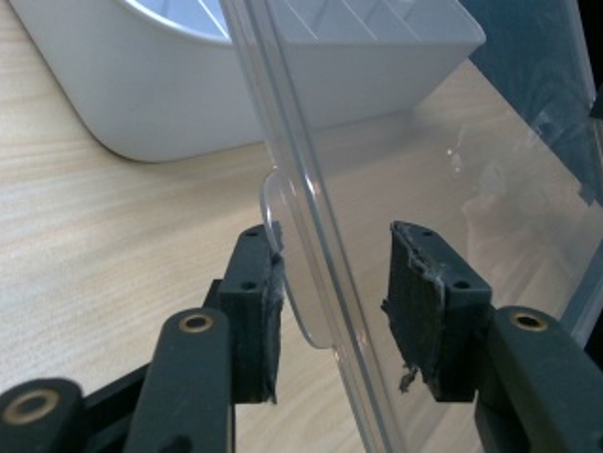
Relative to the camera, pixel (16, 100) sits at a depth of 18.1 cm.
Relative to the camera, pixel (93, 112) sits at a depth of 17.7 cm.
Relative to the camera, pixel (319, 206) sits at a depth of 8.6 cm.
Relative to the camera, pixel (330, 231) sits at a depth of 8.6 cm.
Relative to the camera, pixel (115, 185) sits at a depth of 18.4 cm.
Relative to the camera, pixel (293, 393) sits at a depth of 17.4 cm.
